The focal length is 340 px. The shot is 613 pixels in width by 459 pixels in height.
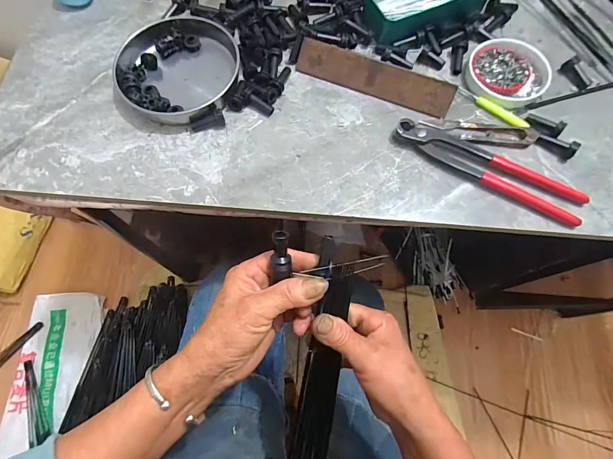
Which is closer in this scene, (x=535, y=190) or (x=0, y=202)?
(x=535, y=190)

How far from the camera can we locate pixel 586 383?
106.5 cm

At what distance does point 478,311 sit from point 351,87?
0.934 meters

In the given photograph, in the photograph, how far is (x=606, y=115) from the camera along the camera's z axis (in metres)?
0.407

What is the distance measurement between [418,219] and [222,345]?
0.738 feet

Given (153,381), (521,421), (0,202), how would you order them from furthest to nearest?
(521,421)
(0,202)
(153,381)

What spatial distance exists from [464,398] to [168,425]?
1.020 meters

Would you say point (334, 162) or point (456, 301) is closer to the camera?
point (334, 162)

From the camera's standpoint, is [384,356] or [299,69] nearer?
[384,356]

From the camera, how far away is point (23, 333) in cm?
106.6

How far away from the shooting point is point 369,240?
3.731 feet

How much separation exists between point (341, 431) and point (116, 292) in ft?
3.093

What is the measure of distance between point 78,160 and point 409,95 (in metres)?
0.377

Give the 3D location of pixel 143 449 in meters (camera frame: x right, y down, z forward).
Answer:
(-0.120, 0.162, 0.247)

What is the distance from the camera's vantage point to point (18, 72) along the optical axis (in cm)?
41.7

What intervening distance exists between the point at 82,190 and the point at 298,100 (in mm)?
258

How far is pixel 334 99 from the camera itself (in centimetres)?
40.6

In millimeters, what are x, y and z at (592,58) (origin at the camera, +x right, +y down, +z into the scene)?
(344, -207, 430)

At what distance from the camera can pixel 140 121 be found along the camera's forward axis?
0.386m

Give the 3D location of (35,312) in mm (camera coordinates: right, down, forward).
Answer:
(-867, 265, 1064)

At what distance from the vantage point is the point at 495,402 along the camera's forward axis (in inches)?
40.37

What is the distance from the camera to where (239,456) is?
1.334ft

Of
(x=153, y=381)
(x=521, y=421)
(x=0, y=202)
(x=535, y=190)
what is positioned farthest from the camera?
(x=521, y=421)
